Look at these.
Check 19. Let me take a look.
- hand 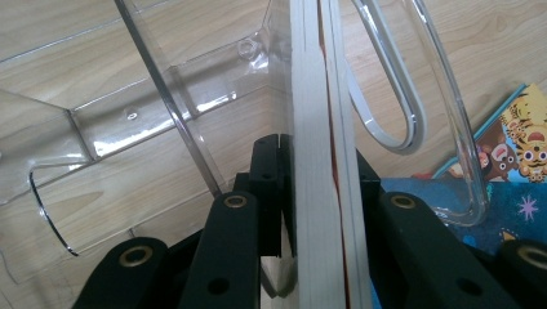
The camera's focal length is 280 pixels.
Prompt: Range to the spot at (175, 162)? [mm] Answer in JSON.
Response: {"answer_mm": 216}

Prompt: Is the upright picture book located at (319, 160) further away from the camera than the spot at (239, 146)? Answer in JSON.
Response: {"answer": false}

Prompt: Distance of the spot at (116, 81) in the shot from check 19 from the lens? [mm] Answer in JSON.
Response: {"answer_mm": 209}

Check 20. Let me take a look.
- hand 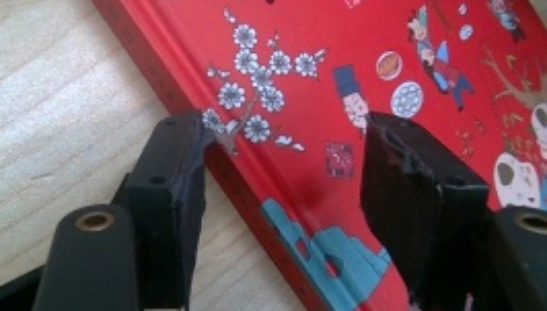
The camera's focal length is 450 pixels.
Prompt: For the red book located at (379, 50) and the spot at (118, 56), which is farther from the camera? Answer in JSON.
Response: {"answer": "red book located at (379, 50)"}

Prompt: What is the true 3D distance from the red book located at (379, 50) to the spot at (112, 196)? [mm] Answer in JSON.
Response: {"answer_mm": 93}

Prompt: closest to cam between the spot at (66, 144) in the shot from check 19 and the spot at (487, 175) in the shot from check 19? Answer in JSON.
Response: {"answer": "spot at (66, 144) in the shot from check 19"}

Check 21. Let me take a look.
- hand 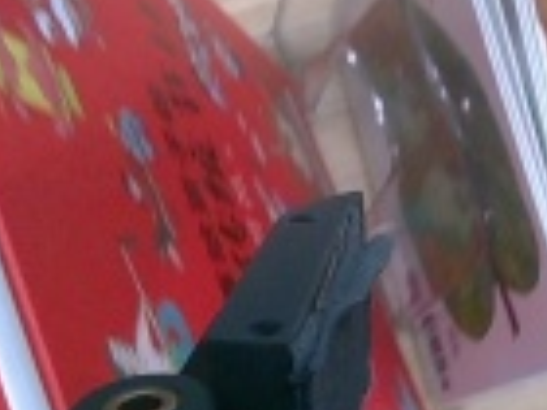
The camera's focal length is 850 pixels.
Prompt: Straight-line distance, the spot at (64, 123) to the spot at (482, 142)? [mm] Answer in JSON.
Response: {"answer_mm": 143}

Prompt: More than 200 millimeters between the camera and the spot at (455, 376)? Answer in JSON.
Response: {"answer": true}

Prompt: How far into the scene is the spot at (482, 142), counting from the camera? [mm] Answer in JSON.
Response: {"answer_mm": 259}

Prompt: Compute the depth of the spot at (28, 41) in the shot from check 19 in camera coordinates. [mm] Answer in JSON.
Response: {"answer_mm": 200}

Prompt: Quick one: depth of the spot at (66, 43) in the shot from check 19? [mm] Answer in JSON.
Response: {"answer_mm": 204}

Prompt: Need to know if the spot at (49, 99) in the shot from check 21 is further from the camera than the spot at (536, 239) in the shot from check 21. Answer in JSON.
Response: {"answer": false}

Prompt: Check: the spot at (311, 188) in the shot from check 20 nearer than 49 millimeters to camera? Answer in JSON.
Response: {"answer": false}

